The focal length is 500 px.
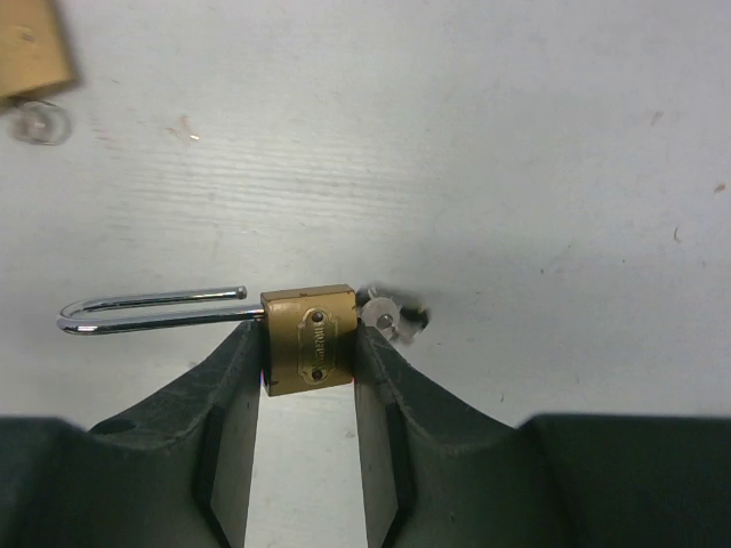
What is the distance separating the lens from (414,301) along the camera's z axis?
0.858ft

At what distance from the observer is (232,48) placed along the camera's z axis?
9.91 inches

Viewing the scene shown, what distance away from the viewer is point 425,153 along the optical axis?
0.839 ft

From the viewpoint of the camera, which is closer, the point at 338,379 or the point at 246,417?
the point at 246,417

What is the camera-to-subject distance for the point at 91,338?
266 millimetres

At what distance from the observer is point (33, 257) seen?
0.859ft

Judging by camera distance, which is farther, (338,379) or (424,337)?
(424,337)

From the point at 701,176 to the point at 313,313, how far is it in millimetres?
222

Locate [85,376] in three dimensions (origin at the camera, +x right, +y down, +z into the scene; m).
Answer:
(-0.160, 0.058, 0.267)

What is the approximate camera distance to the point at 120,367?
26.7 centimetres

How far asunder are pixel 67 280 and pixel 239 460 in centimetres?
21.2

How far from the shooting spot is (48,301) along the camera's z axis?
26.4 centimetres

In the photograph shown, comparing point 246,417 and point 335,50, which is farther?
point 335,50

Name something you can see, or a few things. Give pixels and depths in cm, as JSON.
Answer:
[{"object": "small brass padlock", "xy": [307, 333], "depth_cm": 13.6}, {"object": "silver key", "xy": [393, 316], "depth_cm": 16.1}]

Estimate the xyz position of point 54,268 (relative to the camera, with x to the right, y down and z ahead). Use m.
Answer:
(-0.175, -0.003, 0.262)

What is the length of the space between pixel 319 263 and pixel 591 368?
5.87 inches

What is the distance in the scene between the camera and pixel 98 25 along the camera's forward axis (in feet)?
0.82

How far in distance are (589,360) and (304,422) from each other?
0.15 m
